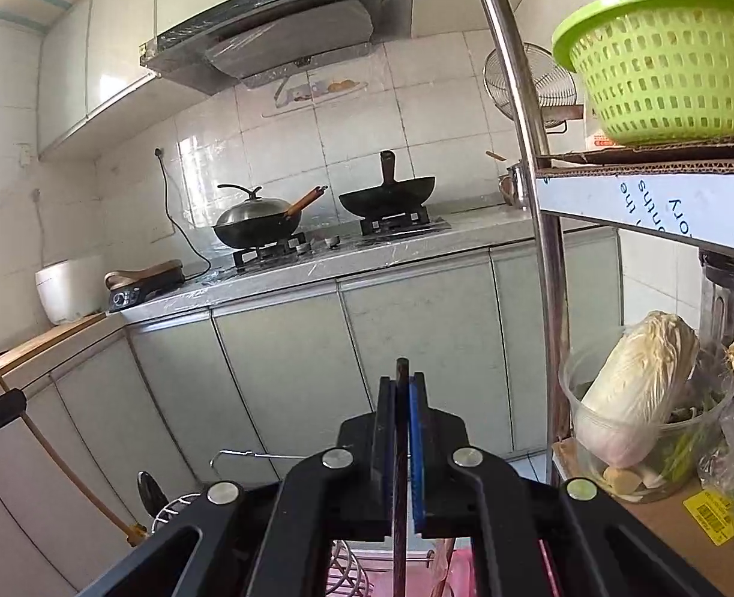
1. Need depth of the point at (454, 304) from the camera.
~93.7 centimeters.
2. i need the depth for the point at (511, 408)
~101.3 centimeters.
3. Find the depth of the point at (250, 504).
~7.0 centimeters.
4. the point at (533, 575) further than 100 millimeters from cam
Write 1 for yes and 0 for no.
0
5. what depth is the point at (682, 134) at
~13.3 centimeters.
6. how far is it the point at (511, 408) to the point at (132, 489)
~123.2 centimeters.
